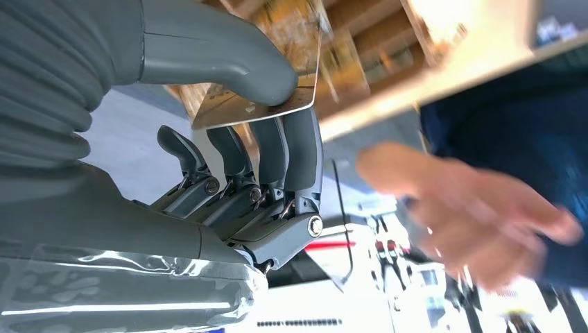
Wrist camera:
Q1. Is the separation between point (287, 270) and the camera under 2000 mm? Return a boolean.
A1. True

